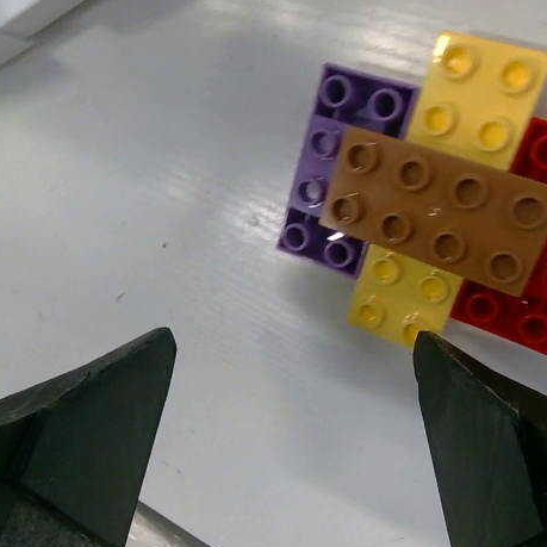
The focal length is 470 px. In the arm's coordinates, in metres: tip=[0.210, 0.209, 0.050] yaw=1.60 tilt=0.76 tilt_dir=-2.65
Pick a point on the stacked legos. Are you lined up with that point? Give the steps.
Stacked legos: pixel (442, 212)
Going straight down, the gripper lands at: (334, 310)
Error right in the image ≈ 0.043 m
Error up in the image ≈ 0.040 m
Image right, in the arm's axes = (cos(yaw), sin(yaw)) = (cos(1.60), sin(1.60)) = (-0.029, 1.000)
Image up, in the arm's axes = (-sin(yaw), cos(yaw)) = (-1.000, -0.029)
Move = error right × image right + error up × image up = 0.043 × (-0.029, 1.000) + 0.040 × (-1.000, -0.029) = (-0.041, 0.042) m
Goal = tip + move = (0.210, 0.209) + (-0.041, 0.042) = (0.169, 0.251) m
Length of the move = √((-0.041)² + 0.042²) = 0.059 m
Lined up (within 0.02 m)? 0.059 ≥ 0.02, so no
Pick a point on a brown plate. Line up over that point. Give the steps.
Brown plate: pixel (478, 218)
Going straight down, the gripper lands at: (334, 310)
Error right in the image ≈ 0.052 m
Error up in the image ≈ 0.038 m
Image right, in the arm's axes = (cos(yaw), sin(yaw)) = (cos(1.60), sin(1.60)) = (-0.029, 1.000)
Image up, in the arm's axes = (-sin(yaw), cos(yaw)) = (-1.000, -0.029)
Move = error right × image right + error up × image up = 0.052 × (-0.029, 1.000) + 0.038 × (-1.000, -0.029) = (-0.040, 0.051) m
Goal = tip + move = (0.210, 0.209) + (-0.040, 0.051) = (0.170, 0.260) m
Length of the move = √((-0.040)² + 0.051²) = 0.065 m
Lined up before moving (within 0.02 m)? 0.065 ≥ 0.02, so no
